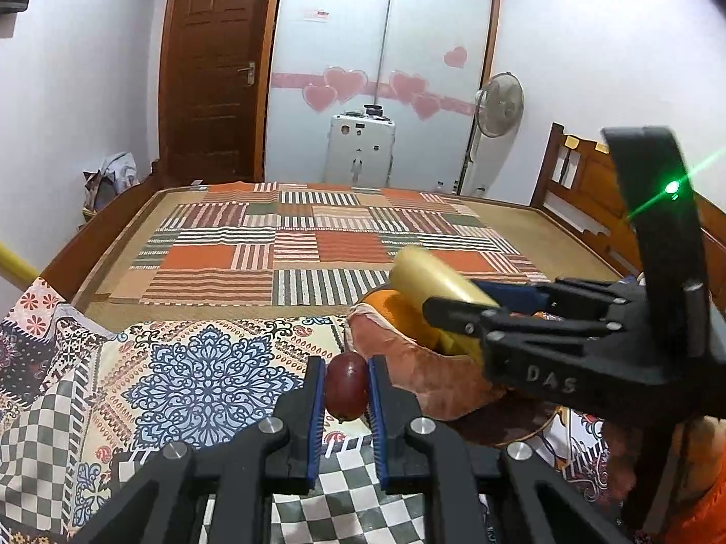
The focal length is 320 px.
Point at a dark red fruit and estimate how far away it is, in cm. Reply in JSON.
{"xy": [346, 384], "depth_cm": 11.2}
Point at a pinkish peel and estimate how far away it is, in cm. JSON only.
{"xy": [414, 365], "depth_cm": 18.7}
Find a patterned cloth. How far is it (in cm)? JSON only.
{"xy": [193, 380], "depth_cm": 21.5}
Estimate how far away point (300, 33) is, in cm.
147.4
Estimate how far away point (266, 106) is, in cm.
168.0
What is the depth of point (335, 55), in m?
1.601
